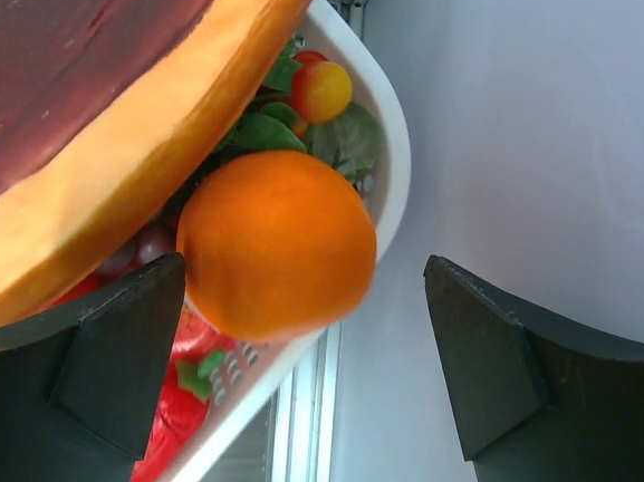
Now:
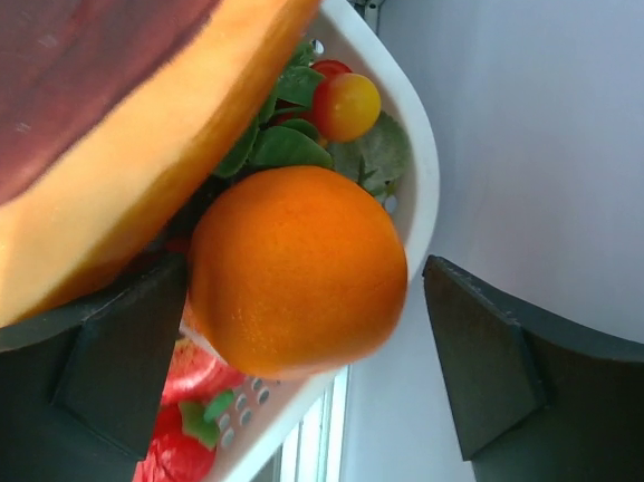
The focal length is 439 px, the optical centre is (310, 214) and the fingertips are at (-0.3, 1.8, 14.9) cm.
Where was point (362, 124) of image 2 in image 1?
[336, 106]
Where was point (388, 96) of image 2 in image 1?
[363, 85]
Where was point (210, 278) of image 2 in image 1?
[203, 251]
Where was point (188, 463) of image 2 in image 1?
[183, 413]
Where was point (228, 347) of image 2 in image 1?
[220, 316]
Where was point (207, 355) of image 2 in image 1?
[200, 320]
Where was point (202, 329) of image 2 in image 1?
[197, 299]
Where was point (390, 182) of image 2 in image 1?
[360, 171]
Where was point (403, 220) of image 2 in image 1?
[377, 201]
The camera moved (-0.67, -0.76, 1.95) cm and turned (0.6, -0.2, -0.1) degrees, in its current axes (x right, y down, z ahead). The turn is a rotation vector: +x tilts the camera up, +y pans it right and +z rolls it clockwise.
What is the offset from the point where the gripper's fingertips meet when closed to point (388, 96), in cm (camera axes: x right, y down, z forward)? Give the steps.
In image 1: (363, 85)
Lens distortion: small
With the camera's turn undone = (363, 85) rotated by (-0.6, 0.2, 0.1) degrees = (365, 90)
Shift in x = 365 − 388 = -23 px
Pixels from centre = 365 − 310 = 55 px
Depth = (focal length × move right − pixels from centre × move ahead) / shift = (439 × (-0.67) − 55 × 1.95) / (-23) = (-294.13 − 107.25) / (-23) = -401.38 / (-23) = 17.5 cm
Right of the camera = (x − centre x) × depth / focal length = (388 − 310) × 17.5 / 439 = 3.1 cm
Down from the camera = (y − centre y) × depth / focal length = (96 − 214) × 17.5 / 439 = -4.7 cm
Offset = (right, down, depth) − fingertips = (3.1, -4.7, 17.5) − (-0.3, 1.8, 14.9) = (3.4, -6.5, 2.6) cm
Would closing now pinch that exact spot? no
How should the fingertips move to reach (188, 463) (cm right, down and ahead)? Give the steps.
In image 1: (183, 413)
Lens distortion: small
With the camera's turn undone = (183, 413) rotated by (-0.6, 0.2, 0.1) degrees = (184, 418)
Shift in y = 418 − 463 = -45 px
Pixels from centre = 418 − 214 = 204 px
Depth = (focal length × move down − pixels from centre × move ahead) / shift = (439 × (-0.76) − 204 × 1.95) / (-45) = (-333.64 − 397.8) / (-45) = -731.44 / (-45) = 16.3 cm
Right of the camera ≈ -4.6 cm
Down from the camera ≈ 9.4 cm
Offset = (right, down, depth) − fingertips = (-4.6, 9.4, 16.3) − (-0.3, 1.8, 14.9) = (-4.3, 7.6, 1.4) cm
Would closing now pinch that exact spot? no
